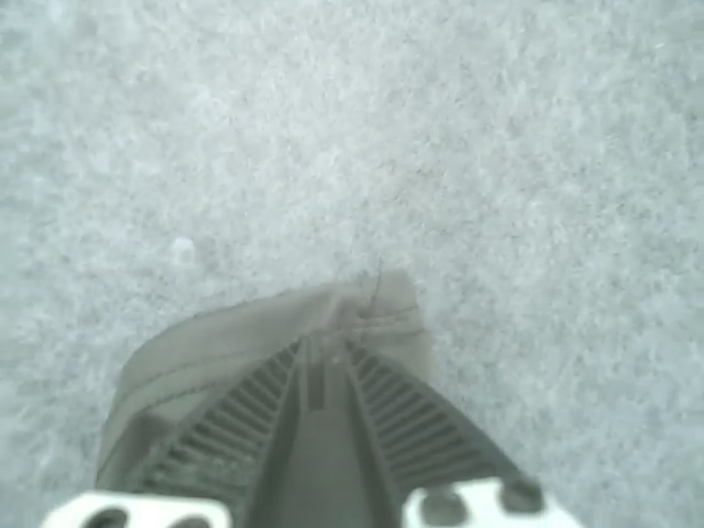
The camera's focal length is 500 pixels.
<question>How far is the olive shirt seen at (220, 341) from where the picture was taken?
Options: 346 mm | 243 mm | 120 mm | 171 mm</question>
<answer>120 mm</answer>
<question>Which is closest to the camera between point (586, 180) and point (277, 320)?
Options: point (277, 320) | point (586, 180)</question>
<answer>point (277, 320)</answer>
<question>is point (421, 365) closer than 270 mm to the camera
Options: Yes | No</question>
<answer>Yes</answer>
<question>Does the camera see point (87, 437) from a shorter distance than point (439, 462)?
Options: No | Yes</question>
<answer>No</answer>
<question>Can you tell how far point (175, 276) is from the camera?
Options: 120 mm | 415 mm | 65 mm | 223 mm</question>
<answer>120 mm</answer>
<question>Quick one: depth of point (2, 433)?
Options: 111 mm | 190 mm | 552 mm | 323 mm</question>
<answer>111 mm</answer>
